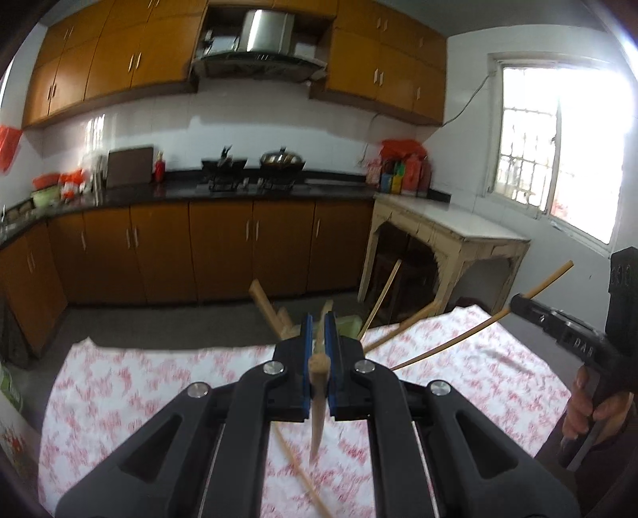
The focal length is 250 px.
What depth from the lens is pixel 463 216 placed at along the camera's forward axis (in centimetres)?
130.5

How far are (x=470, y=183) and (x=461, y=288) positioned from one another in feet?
2.767

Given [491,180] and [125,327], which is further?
[491,180]

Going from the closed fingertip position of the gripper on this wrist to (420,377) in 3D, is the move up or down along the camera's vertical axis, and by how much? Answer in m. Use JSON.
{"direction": "down", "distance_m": 0.222}

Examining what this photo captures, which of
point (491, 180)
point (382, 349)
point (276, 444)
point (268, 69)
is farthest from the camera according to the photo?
point (491, 180)

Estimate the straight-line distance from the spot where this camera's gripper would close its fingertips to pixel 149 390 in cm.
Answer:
42.6

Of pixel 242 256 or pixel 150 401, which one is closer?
pixel 150 401

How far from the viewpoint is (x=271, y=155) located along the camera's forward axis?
148.9 cm

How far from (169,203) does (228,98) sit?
0.969 metres

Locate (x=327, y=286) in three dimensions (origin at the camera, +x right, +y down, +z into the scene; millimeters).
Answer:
(72, 194, 1802)

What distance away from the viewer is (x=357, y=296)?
1.877m

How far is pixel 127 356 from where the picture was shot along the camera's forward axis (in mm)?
378

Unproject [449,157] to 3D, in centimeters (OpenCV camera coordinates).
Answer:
(113.0, -88.7, 176.2)

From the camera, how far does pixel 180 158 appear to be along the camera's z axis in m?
1.537

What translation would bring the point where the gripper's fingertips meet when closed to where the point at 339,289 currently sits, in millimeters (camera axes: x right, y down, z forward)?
(161, 192, 1738)

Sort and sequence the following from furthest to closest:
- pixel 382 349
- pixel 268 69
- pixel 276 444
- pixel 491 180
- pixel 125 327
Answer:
pixel 491 180
pixel 268 69
pixel 125 327
pixel 382 349
pixel 276 444

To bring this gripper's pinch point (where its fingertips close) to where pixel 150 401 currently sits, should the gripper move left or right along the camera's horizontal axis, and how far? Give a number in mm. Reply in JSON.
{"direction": "left", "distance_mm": 301}

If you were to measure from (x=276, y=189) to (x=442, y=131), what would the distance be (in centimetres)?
157.5

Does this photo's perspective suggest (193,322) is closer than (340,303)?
Yes

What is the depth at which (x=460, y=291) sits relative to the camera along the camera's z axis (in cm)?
173.2

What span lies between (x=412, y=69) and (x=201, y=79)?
1653 millimetres

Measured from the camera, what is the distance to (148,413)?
0.283 m

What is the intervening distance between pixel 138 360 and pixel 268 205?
3.763 feet

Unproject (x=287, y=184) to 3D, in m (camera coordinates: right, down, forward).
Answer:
(-0.205, -0.506, 1.586)

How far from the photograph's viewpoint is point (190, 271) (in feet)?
4.544

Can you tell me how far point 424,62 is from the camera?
4.648 feet

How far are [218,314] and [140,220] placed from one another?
2.543 feet
